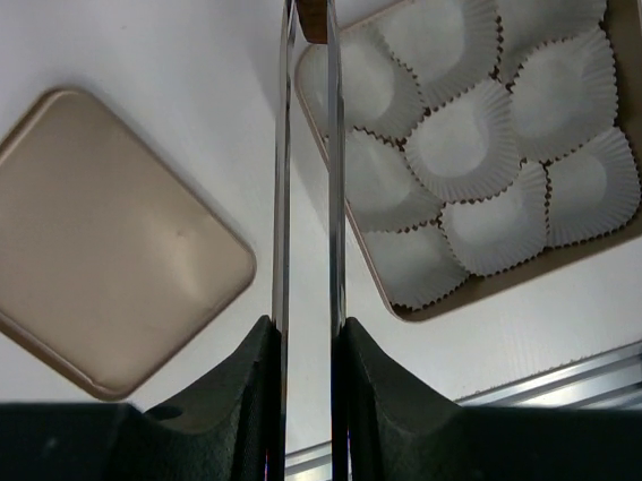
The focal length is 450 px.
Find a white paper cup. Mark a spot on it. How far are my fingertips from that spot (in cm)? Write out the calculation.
Where the fingertips would meet: at (308, 328), depth ≈ 14.9 cm
White paper cup: at (595, 181), depth ≈ 30.5 cm
Forward = object depth − fingertip depth = 30.5 − 14.9 = 15.6 cm
Right of the fingertips ≈ 19.5 cm
Down from the fingertips ≈ -8.2 cm
Total distance = √(forward² + right² + down²) = √(15.6² + 19.5² + (-8.2)²) = 26.3 cm
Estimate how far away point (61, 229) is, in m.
0.321
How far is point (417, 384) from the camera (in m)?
0.090
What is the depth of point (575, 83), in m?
0.286
